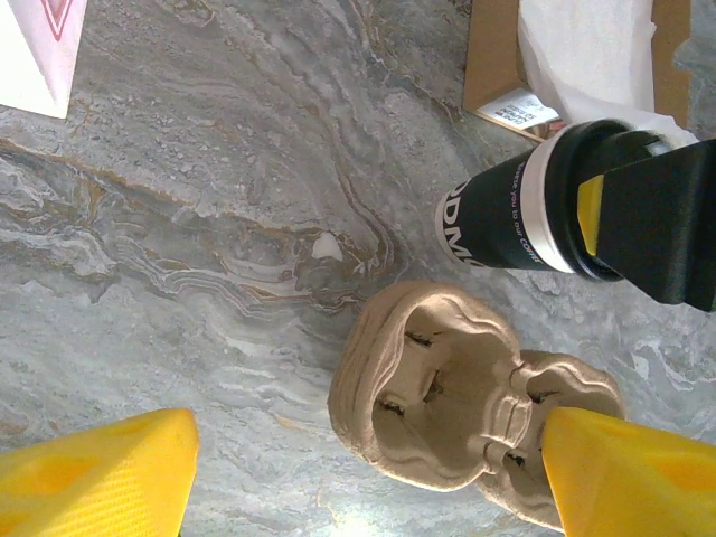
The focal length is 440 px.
> Direction in the image for moving the carrier at (446, 392) to the takeout coffee at (503, 218)? Answer up or down.
up
> If the camera stays put, does the takeout coffee at (503, 218) need to go right or left to end up horizontally centred?
left
> Is the carrier at (446, 392) right or left of the gripper's fingertips from this viewpoint?
right
